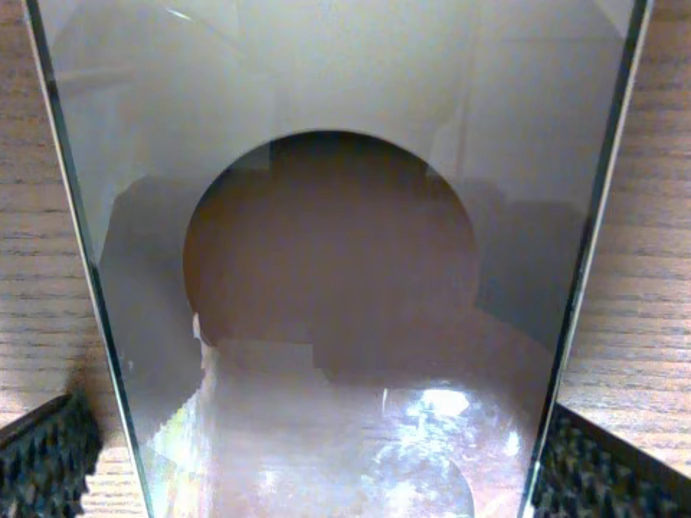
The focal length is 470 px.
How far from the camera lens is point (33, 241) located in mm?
78

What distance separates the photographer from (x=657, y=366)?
3.65 inches

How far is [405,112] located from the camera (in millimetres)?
65

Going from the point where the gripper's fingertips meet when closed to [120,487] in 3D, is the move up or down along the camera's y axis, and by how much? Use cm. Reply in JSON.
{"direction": "down", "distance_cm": 1.7}

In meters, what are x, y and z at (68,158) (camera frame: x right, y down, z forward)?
(-0.041, -0.015, 0.067)

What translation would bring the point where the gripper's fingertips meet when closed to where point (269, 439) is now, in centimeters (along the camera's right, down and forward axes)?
(-0.8, 0.1, -0.5)

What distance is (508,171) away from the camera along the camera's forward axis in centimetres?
7.0

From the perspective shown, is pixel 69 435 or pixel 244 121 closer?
pixel 244 121

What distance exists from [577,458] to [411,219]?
53 millimetres

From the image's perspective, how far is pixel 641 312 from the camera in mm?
88

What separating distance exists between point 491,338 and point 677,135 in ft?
0.14

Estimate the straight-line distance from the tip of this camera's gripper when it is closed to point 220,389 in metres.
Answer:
0.02

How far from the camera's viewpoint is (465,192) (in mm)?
71

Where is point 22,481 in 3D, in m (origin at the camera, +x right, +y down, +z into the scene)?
(-0.054, 0.037, 0.074)

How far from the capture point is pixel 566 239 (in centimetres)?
7.5

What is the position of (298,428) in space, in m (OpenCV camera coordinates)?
(-0.009, 0.032, 0.089)

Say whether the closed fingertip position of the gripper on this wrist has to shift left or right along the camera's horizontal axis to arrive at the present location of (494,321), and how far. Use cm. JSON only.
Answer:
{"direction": "right", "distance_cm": 3.2}

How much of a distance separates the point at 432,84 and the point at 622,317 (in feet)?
0.19

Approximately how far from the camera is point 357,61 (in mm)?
62

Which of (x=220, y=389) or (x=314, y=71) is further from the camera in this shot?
(x=220, y=389)

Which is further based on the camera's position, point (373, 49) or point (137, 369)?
point (137, 369)

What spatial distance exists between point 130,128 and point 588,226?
0.232ft

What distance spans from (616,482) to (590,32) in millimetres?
66

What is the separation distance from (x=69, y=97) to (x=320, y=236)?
1.61 inches

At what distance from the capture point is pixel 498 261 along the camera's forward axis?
0.249 feet
